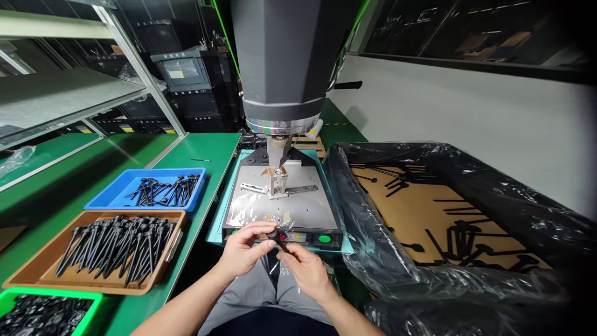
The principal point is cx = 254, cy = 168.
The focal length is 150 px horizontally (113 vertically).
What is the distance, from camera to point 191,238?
0.465m

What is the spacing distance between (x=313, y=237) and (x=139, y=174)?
0.821 m

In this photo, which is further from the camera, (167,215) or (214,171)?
(214,171)

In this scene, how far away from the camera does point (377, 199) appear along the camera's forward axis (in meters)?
0.595

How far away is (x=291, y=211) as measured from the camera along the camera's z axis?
1.692ft

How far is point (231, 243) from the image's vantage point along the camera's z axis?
272 mm

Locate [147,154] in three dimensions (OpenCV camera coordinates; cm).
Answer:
(-83.2, -14.2, 113.4)

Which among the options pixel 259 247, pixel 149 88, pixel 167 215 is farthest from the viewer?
pixel 149 88

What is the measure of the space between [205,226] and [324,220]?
456 mm

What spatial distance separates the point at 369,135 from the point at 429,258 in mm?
2234

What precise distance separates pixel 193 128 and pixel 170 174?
3.295 ft

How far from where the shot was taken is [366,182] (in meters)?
0.664

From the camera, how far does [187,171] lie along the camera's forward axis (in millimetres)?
681

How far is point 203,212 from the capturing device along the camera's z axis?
1.787ft

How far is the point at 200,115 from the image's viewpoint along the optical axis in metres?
1.402

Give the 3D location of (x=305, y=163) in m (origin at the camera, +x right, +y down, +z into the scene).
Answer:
(0.251, -0.033, 0.719)

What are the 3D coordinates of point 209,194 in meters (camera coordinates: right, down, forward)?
(-0.186, 0.144, 0.601)

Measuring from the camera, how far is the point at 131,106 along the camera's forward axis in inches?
50.69

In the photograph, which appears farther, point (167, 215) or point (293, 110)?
point (167, 215)

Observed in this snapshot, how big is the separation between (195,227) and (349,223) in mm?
529

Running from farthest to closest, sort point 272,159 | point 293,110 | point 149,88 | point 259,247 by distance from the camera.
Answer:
point 149,88 > point 272,159 > point 259,247 > point 293,110

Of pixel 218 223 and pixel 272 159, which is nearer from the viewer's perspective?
pixel 272 159

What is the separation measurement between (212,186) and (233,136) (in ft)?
1.645
